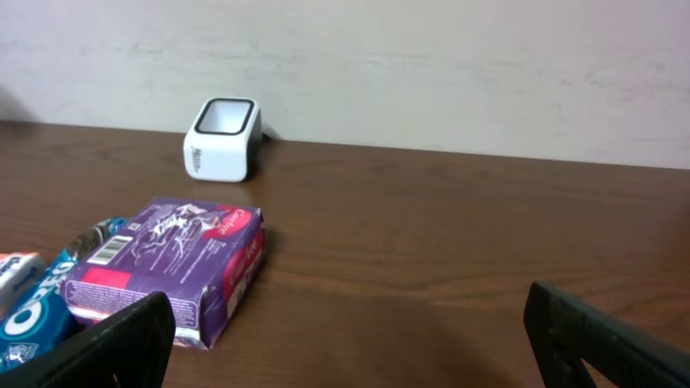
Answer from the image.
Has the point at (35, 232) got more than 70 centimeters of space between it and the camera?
nope

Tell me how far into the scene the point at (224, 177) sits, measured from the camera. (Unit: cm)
48.0 centimeters

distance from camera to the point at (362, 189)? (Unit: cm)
48.0 centimeters

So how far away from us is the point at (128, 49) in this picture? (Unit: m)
0.575 meters

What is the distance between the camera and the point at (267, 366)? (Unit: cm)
25.5 centimeters

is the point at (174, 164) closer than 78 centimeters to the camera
yep

